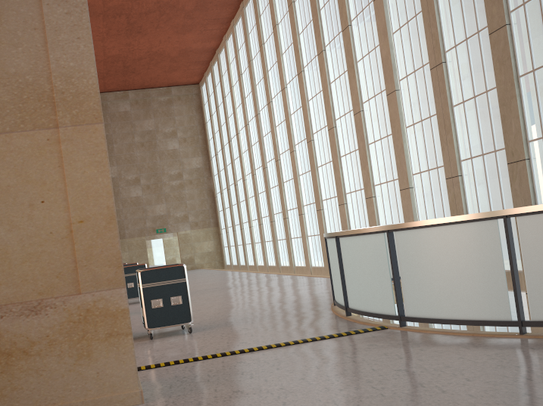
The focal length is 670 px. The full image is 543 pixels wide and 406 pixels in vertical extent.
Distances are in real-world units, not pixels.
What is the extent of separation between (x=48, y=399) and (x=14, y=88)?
12.5 ft

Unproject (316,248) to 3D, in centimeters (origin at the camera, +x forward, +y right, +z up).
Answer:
(3553, 235, -241)

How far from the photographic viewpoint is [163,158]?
6239 cm

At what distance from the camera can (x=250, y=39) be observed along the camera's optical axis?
4373 cm

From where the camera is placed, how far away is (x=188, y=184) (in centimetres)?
6274

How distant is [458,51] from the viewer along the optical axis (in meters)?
20.4

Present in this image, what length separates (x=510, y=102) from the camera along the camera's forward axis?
58.9ft

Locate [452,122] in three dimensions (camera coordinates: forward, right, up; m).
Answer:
(20.92, 5.49, 2.45)

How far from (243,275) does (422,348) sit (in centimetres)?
2861

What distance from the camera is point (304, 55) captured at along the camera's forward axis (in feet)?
111

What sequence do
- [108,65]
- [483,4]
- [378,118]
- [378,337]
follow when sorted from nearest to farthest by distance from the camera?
[378,337] → [483,4] → [378,118] → [108,65]

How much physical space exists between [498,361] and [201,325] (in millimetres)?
8912

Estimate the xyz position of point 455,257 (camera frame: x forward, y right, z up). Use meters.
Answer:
(10.20, 2.75, -0.82)

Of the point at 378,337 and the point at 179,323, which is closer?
the point at 378,337

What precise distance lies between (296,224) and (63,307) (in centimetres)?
3091

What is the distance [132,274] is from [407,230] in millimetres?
17202

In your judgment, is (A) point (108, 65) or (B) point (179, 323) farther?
(A) point (108, 65)

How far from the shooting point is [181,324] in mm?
14347

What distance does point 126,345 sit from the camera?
8.12 meters

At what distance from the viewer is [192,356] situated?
11.3 meters

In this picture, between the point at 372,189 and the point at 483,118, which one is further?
the point at 372,189

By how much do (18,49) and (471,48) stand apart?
1472 centimetres

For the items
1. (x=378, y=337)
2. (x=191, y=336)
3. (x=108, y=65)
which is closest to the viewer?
(x=378, y=337)
